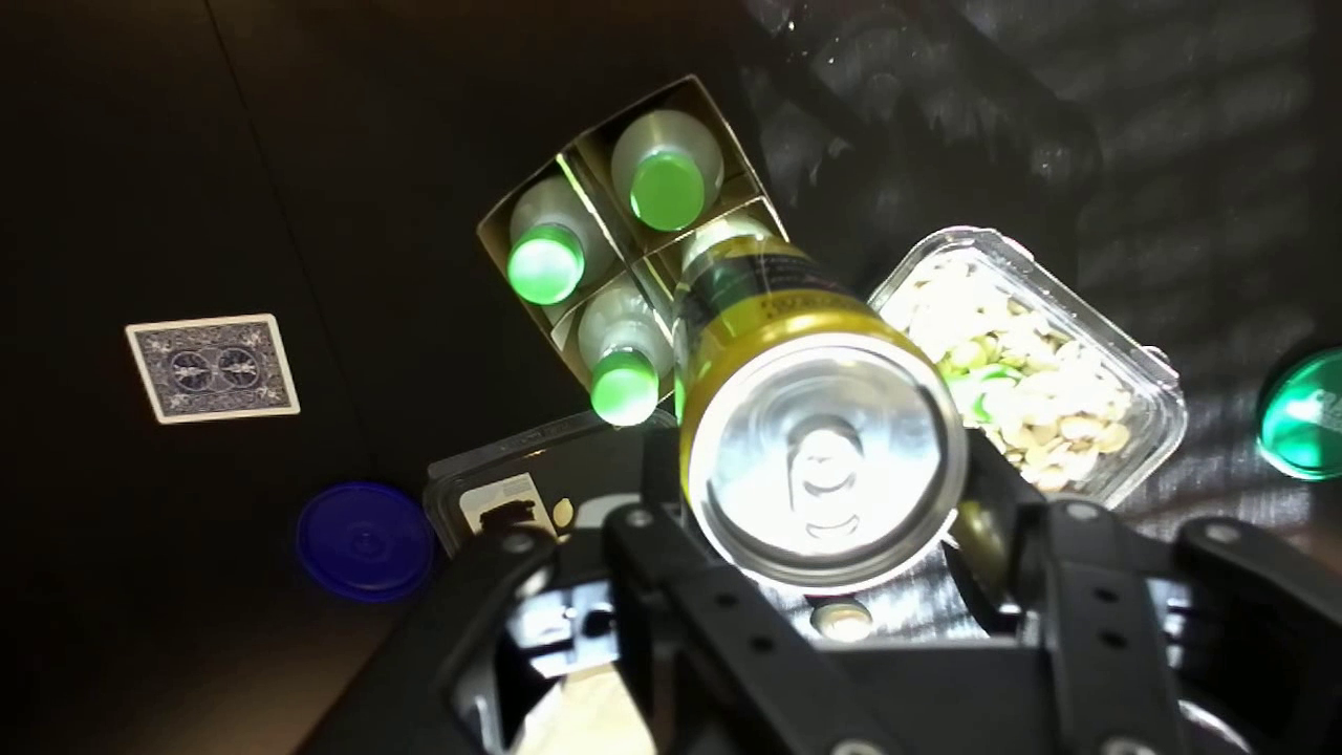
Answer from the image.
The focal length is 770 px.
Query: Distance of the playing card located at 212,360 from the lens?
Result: 46.9 cm
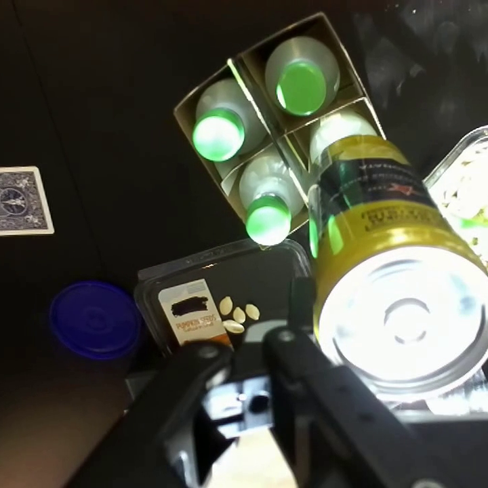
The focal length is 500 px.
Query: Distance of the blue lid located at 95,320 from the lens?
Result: 50.3 cm
